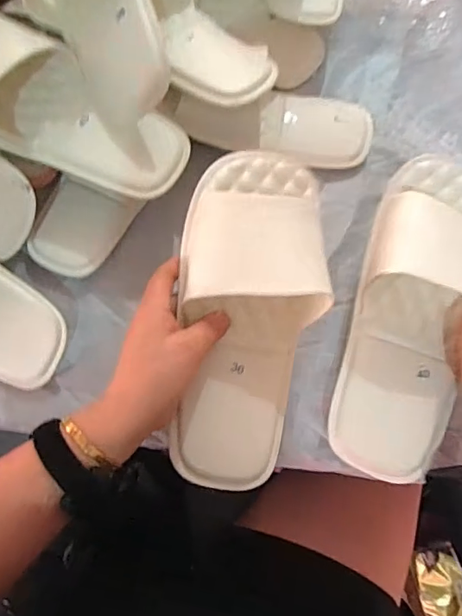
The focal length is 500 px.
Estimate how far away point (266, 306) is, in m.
0.365
